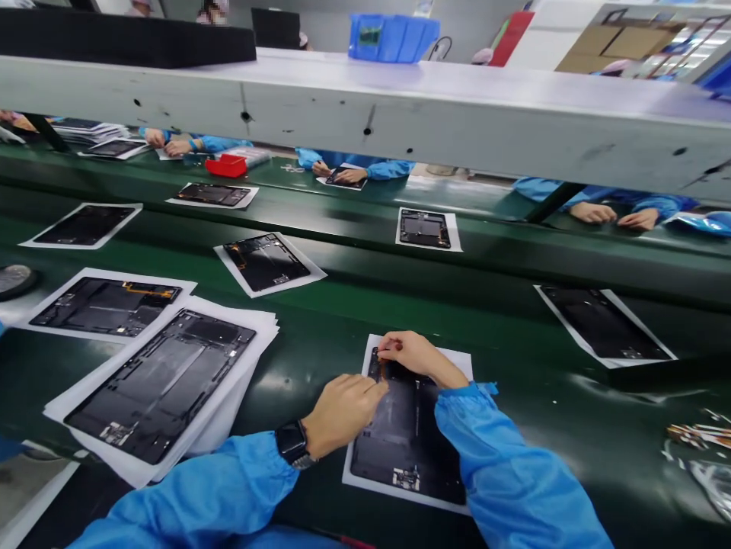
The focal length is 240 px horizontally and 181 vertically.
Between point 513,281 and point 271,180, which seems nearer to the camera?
point 513,281

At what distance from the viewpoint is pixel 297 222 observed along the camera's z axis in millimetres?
720

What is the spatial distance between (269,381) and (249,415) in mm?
69

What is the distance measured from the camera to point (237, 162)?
85.3 centimetres

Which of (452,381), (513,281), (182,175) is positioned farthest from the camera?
(182,175)

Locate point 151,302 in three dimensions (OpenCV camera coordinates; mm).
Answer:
(-461, 78, 431)

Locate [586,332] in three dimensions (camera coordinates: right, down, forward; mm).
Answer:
(479, 172, 625)

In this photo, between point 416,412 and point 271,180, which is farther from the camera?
point 271,180

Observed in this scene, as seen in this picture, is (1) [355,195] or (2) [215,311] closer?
(2) [215,311]

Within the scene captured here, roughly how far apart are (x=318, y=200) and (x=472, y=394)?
0.814 meters

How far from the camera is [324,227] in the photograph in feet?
2.385

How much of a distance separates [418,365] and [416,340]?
50 millimetres

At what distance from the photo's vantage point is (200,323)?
375 mm

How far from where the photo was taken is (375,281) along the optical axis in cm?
60.0

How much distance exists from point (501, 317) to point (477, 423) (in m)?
0.351

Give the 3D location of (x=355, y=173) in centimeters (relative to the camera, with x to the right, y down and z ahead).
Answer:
(-4.7, -52.1, 93.7)

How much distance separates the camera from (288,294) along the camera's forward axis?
52.3cm

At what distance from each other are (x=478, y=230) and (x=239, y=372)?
86.4 centimetres

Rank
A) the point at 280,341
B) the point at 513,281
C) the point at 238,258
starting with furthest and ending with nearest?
the point at 513,281, the point at 238,258, the point at 280,341

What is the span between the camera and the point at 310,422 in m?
0.295

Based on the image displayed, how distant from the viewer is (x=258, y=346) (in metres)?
0.372

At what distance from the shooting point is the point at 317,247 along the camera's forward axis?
0.652 meters

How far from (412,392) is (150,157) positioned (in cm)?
145.7
